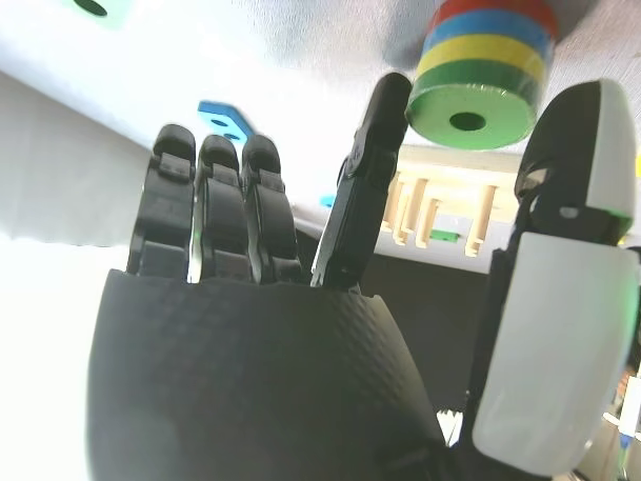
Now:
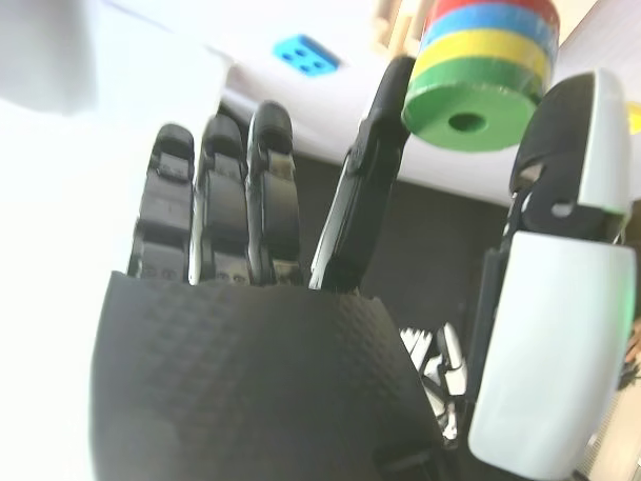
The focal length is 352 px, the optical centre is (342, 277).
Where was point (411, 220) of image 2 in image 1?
[451, 304]
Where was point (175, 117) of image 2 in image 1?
hidden
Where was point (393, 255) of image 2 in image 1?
[436, 337]
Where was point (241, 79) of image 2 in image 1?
[299, 211]
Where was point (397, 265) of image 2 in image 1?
[441, 347]
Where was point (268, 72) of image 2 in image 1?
[319, 209]
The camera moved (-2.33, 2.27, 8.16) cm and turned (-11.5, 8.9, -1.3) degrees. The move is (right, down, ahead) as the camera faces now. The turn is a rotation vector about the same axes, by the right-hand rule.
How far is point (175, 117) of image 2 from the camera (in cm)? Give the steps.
Match in image 1: hidden, so can't triangulate
Depth by eye ~ 33.9 cm
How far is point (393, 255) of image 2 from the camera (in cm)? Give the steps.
Match in image 1: (436, 337)
Lens distortion: small
With the camera's turn undone = (436, 337) rotated by (11.5, -8.9, 1.3) degrees = (378, 266)
Shift in x = 378 - 393 = -15 px
Pixels from centre = 378 - 342 = 36 px
Depth = (focal length * move right - pixels from centre * move ahead) / shift = (352 * (-2.33) - 36 * 8.16) / (-15) = (-820.16 - 293.76) / (-15) = -1113.92 / (-15) = 74.3 cm
